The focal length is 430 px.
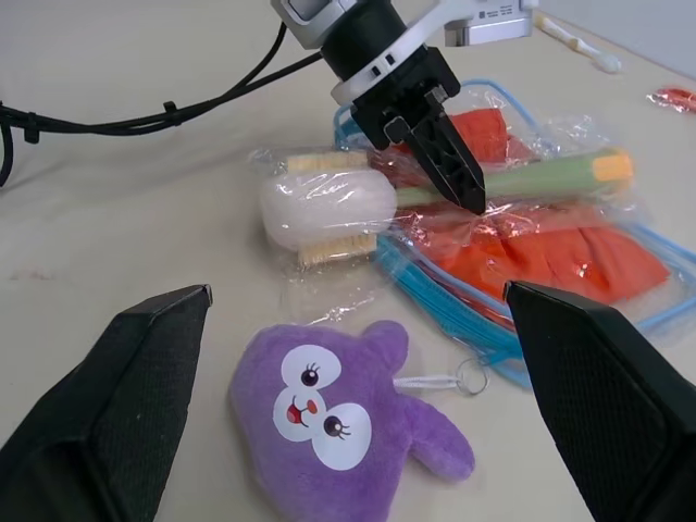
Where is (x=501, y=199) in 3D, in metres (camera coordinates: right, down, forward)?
(0.108, -0.041, 0.289)

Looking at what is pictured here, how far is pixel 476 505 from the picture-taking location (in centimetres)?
18.1

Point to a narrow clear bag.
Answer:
[359,207]

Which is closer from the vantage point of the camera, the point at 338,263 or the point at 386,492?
the point at 386,492

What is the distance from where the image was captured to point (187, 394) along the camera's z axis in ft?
0.286

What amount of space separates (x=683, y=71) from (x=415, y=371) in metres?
0.643

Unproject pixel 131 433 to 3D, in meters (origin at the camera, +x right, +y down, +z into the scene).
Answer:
(-0.031, 0.026, 0.063)

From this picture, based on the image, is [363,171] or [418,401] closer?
[418,401]

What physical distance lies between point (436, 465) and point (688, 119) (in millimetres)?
507

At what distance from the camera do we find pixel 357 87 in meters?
0.232

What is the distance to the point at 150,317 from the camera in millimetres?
74

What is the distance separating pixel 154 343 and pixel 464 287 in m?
0.195

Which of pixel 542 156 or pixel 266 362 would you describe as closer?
pixel 266 362

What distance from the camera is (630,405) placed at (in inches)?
2.43

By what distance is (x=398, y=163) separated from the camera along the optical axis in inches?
11.54

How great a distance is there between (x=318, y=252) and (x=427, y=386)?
0.096 m

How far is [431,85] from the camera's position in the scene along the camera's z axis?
0.236 m

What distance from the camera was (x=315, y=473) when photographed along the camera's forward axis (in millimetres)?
156
